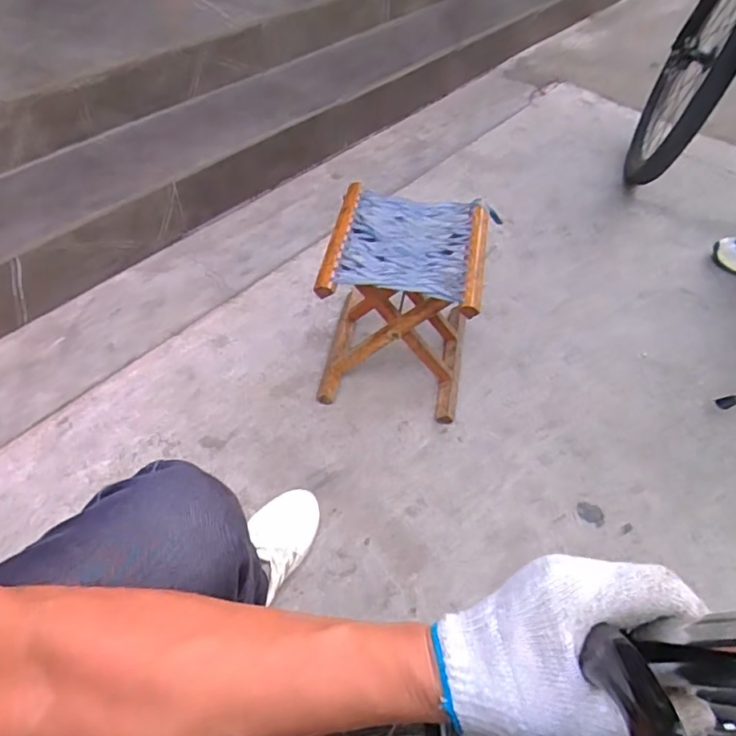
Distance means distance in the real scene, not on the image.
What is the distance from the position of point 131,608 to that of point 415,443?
0.737 m

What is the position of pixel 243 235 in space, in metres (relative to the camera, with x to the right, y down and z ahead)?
(-0.302, -0.322, 1.413)

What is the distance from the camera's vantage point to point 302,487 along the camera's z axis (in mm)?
957

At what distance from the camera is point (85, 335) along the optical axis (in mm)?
1209

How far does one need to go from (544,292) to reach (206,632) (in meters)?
1.133

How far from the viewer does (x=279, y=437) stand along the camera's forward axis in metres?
1.026

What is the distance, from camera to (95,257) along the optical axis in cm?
121.7

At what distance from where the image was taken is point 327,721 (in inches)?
12.04

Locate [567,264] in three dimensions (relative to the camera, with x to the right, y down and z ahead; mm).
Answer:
(461, -239, 1349)

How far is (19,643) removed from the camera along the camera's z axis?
28.4 centimetres

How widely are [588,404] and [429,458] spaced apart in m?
0.328

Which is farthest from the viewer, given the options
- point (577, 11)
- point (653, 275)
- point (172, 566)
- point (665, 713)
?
point (577, 11)

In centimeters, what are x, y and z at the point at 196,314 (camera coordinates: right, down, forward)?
(-36.3, -11.3, 123.0)

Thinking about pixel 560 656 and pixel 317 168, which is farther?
pixel 317 168

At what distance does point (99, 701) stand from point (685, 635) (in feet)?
0.913

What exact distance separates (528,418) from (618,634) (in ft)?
2.678

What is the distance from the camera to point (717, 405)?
1.049 meters

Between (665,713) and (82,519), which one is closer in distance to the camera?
(665,713)

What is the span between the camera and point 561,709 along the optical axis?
11.02 inches

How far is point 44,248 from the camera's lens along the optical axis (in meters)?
1.179

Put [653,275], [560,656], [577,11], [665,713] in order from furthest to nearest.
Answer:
[577,11], [653,275], [560,656], [665,713]

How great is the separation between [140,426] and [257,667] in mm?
794

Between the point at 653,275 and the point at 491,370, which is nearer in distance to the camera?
the point at 491,370
